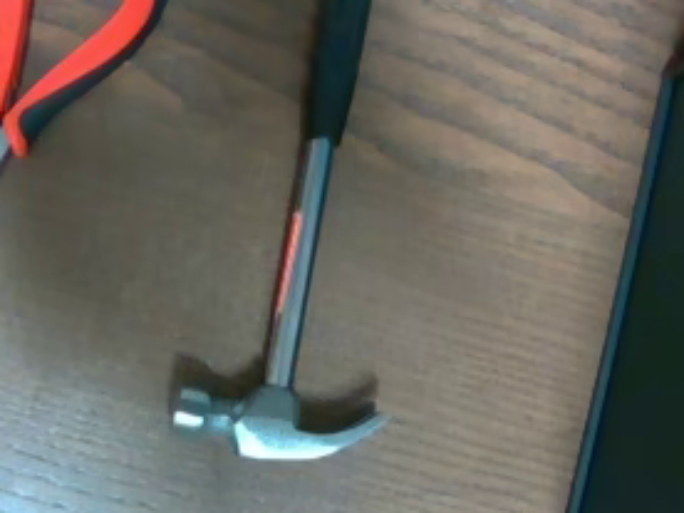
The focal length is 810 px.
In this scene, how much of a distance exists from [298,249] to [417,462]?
0.262 feet

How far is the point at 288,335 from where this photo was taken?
0.839ft

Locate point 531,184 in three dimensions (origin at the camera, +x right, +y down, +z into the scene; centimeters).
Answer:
(6.3, -2.4, 29.5)

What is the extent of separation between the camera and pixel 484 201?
289mm

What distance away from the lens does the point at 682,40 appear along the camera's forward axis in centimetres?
32.1

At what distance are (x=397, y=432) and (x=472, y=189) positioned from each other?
86 millimetres

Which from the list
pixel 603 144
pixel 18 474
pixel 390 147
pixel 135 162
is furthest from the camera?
pixel 603 144

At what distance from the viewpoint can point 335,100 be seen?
0.881 feet

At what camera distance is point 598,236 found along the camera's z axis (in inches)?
11.81

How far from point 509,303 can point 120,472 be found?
0.141 meters

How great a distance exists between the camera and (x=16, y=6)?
24.0 cm

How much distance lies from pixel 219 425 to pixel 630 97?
0.187 metres

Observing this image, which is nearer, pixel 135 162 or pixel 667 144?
pixel 135 162

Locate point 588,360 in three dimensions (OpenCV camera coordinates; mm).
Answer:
(81, 36, 292)

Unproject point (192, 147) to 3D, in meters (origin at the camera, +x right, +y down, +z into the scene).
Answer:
(-0.050, -0.036, 0.262)

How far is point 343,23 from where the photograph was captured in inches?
10.71

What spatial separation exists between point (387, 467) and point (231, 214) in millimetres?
97

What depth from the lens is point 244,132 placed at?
268 millimetres

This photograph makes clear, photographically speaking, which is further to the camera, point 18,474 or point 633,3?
point 633,3

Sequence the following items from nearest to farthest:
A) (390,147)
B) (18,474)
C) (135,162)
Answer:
(18,474) → (135,162) → (390,147)

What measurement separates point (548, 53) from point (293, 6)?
93 millimetres

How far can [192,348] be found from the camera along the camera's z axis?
0.831 feet

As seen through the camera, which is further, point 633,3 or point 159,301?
point 633,3
